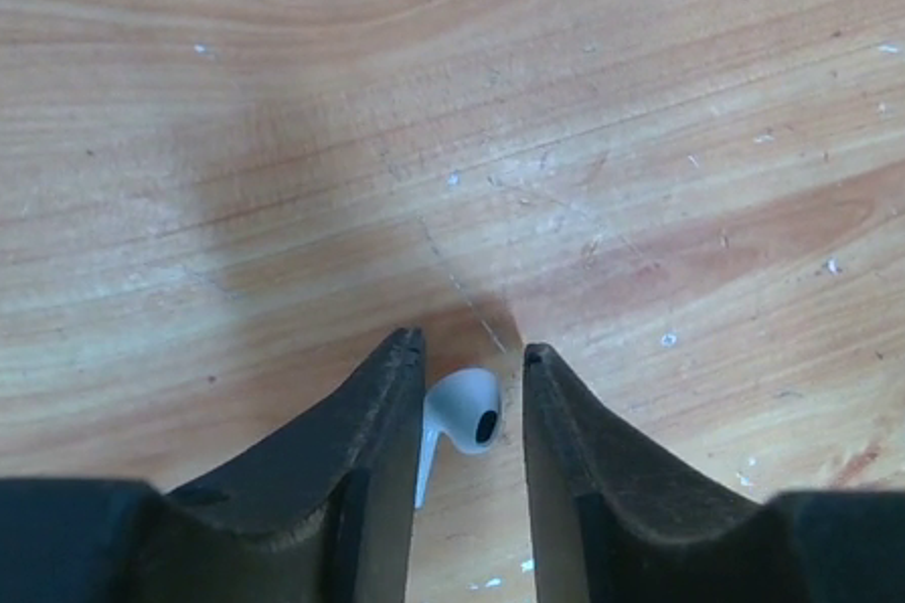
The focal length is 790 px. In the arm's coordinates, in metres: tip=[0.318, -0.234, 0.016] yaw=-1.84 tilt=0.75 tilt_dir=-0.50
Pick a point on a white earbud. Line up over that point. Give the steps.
White earbud: at (464, 403)
Going straight down, the gripper lands at: (461, 349)
Error right in the picture ≈ 0.000 m
Error up in the picture ≈ -0.009 m
Picture right, in the arm's axes = (cos(yaw), sin(yaw)) = (cos(-1.84), sin(-1.84)) = (-0.266, -0.964)
Picture up, in the arm's axes = (-sin(yaw), cos(yaw)) = (0.964, -0.266)
Move = error right × picture right + error up × picture up = 0.000 × (-0.266, -0.964) + (-0.009) × (0.964, -0.266) = (-0.009, 0.002) m
Goal = tip + move = (0.318, -0.234) + (-0.009, 0.002) = (0.309, -0.232) m
Distance to move = √((-0.009)² + 0.002²) = 0.009 m
Already lined up (within 0.02 m)? 0.009 < 0.02, so yes
